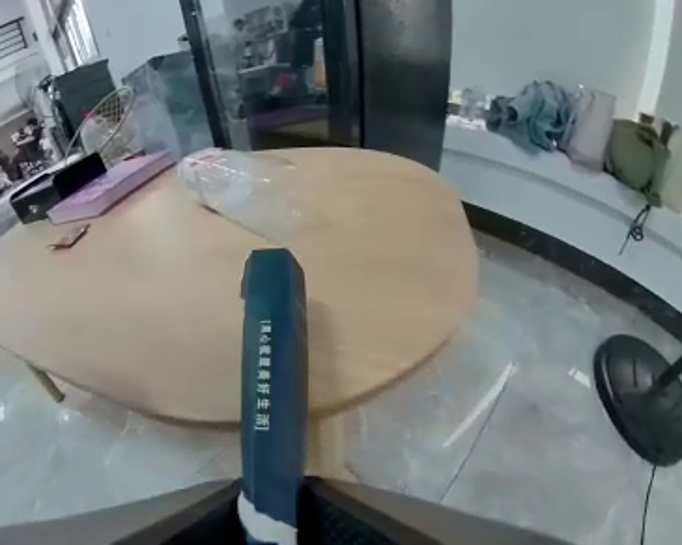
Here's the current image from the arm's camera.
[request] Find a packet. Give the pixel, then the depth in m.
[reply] (271,364), 0.089 m
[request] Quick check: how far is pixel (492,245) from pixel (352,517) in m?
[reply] 1.265
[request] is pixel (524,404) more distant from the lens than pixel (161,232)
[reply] yep
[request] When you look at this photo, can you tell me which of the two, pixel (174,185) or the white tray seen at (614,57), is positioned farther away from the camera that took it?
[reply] not in frame
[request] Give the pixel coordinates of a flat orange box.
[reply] not visible
